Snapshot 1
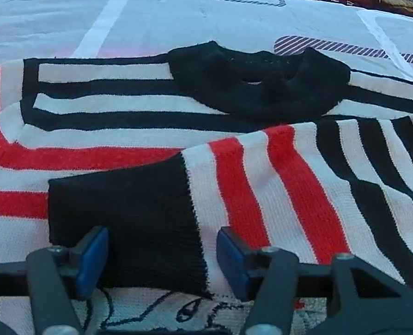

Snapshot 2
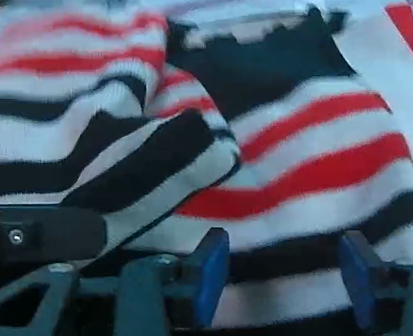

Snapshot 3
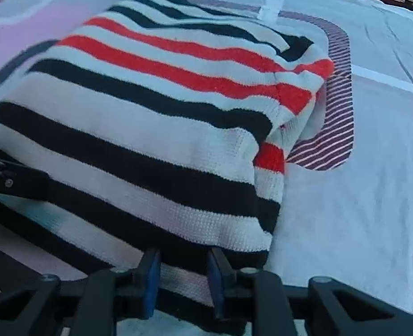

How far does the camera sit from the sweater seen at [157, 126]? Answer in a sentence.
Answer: From where the picture was taken, the sweater seen at [157, 126] is about 19 cm away.
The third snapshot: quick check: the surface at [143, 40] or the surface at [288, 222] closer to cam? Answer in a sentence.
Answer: Between the surface at [143, 40] and the surface at [288, 222], the one more in the foreground is the surface at [288, 222].
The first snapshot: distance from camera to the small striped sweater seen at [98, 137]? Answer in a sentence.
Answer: The distance between the lens and the small striped sweater seen at [98, 137] is 21 cm.
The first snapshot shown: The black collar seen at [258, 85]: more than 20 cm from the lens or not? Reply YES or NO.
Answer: YES
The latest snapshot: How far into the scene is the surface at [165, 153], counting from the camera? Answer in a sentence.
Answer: The estimated depth of the surface at [165, 153] from the camera is 18 cm.
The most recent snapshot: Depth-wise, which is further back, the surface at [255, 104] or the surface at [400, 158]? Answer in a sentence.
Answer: Comparing the surface at [400, 158] and the surface at [255, 104], the more distant object is the surface at [400, 158].
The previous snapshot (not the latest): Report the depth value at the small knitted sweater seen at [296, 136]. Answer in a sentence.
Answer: Seen from the camera, the small knitted sweater seen at [296, 136] lies at a depth of 22 cm.
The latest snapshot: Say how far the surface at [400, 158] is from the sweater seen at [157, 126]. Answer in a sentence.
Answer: From the surface at [400, 158] to the sweater seen at [157, 126] it is 19 cm.
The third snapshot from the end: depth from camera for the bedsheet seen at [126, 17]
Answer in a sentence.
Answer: The camera is separated from the bedsheet seen at [126, 17] by 35 cm.
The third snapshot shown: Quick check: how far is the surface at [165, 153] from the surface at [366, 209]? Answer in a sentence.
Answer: The distance of the surface at [165, 153] from the surface at [366, 209] is about 14 cm.
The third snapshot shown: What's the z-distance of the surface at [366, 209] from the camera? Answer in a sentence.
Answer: The surface at [366, 209] has a depth from the camera of 21 cm.
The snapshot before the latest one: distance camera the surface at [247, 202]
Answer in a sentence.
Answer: By my estimate, the surface at [247, 202] is 21 cm from the camera.
